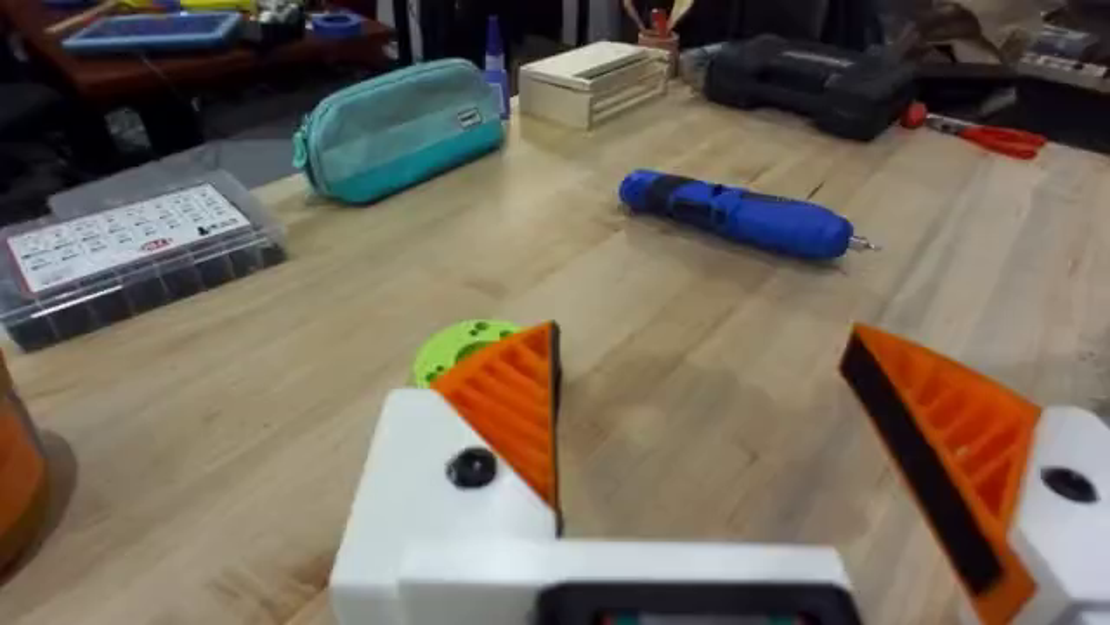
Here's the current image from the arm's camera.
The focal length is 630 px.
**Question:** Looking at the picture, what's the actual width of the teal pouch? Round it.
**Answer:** 4in

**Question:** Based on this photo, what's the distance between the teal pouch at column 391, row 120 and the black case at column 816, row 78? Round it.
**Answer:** 20in

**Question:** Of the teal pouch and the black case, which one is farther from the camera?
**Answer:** the black case

